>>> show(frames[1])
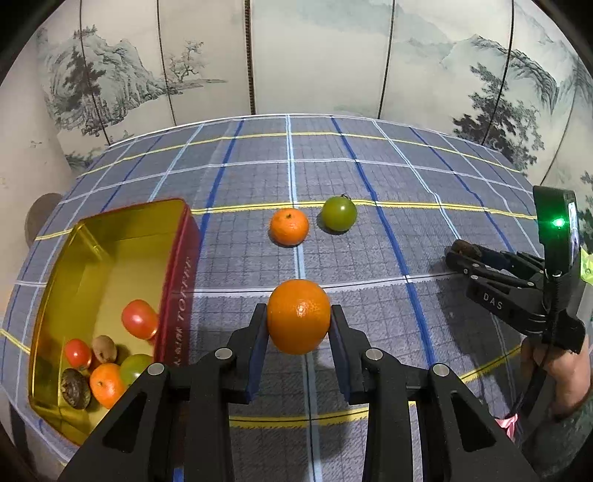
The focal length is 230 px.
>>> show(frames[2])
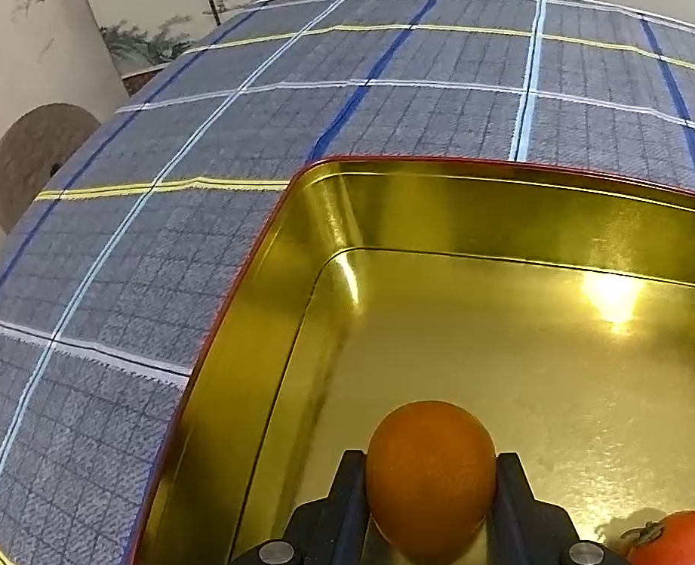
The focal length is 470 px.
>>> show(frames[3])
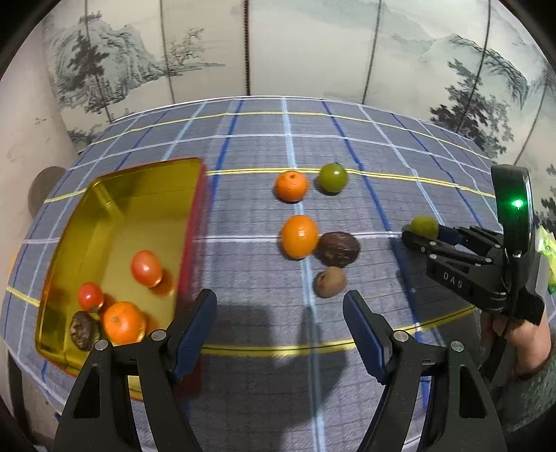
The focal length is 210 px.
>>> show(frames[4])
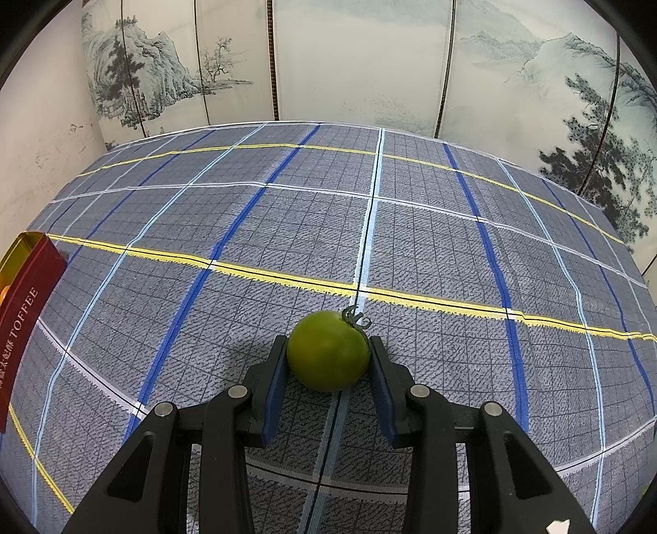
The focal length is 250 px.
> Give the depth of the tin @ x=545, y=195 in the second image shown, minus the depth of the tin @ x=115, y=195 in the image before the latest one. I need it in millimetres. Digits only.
-93
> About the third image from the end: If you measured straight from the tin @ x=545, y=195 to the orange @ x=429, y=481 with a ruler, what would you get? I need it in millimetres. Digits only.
99
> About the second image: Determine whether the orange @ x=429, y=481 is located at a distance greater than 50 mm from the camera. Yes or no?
Yes
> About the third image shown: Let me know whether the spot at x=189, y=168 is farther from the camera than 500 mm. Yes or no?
No
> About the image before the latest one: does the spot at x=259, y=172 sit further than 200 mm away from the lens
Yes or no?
Yes
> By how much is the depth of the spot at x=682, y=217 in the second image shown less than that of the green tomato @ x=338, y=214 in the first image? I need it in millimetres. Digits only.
91
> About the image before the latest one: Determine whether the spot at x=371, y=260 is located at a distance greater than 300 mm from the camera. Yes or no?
No
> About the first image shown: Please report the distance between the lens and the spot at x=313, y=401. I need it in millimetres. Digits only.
138
